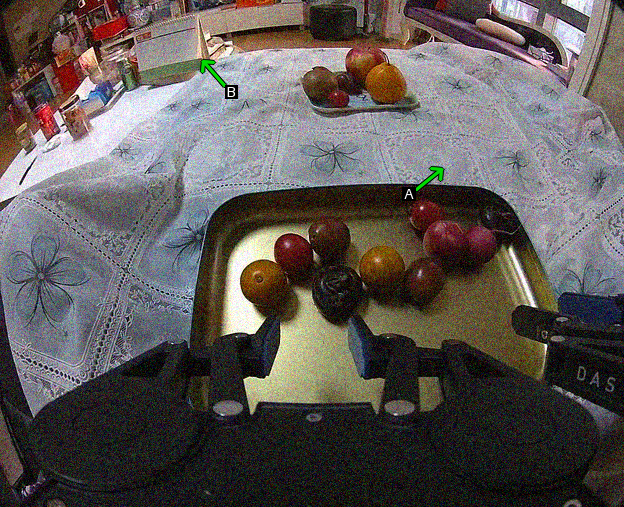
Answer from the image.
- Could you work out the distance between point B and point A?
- ~871 mm
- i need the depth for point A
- ~325 mm
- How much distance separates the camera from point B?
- ~759 mm
